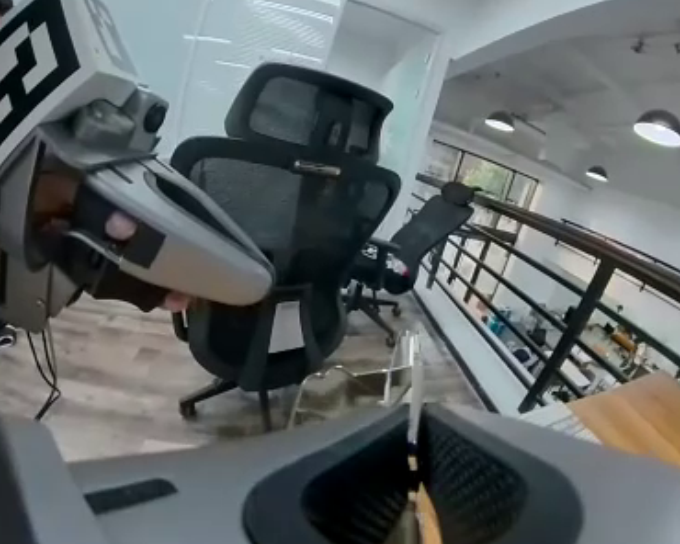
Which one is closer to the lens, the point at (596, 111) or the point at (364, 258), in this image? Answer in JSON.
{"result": "point at (364, 258)"}
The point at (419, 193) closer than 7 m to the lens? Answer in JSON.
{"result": true}
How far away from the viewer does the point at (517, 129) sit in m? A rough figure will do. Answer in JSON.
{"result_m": 4.3}
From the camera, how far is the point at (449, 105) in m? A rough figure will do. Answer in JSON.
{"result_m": 4.5}
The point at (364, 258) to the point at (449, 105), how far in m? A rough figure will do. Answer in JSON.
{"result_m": 4.7}
